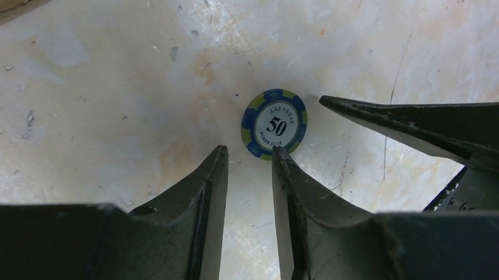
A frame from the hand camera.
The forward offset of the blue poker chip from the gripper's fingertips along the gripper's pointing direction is 2 cm.
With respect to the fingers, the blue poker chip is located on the right.
